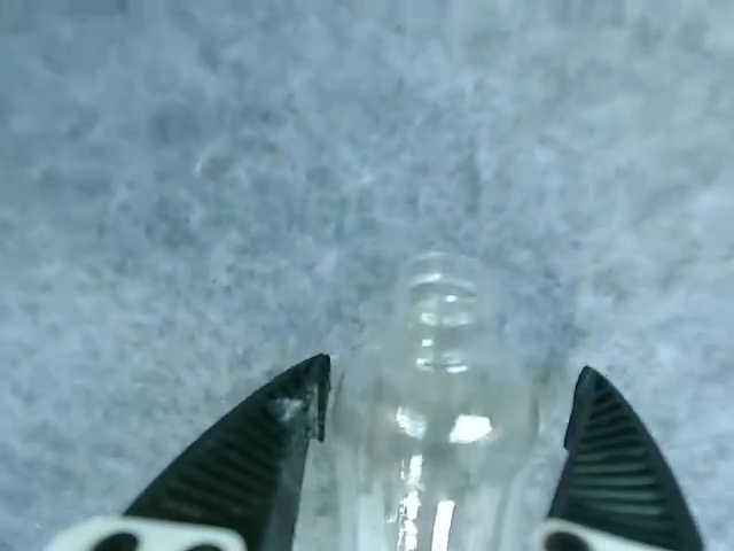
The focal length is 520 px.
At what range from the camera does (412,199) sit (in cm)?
10.7

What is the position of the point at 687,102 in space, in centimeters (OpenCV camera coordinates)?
(5.6, -3.1, 9.4)

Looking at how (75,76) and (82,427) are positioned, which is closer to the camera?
(75,76)

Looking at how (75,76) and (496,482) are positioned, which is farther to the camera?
(496,482)

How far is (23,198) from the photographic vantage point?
0.11 metres

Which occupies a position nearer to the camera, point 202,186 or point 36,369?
point 202,186

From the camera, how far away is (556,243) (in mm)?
109

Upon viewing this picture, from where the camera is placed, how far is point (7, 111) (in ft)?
0.34

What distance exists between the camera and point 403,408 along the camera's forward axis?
0.12m

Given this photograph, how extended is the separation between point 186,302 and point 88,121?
44mm

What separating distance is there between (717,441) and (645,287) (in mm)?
52

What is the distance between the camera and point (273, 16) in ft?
0.30

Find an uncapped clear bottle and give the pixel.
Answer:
[436, 379]

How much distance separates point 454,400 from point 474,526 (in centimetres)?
4.4

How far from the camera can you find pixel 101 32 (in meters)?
0.10

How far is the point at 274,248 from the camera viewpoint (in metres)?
0.12

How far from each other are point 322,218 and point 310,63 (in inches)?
1.20

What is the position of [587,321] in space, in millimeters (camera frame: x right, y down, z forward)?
(47, 10, 117)
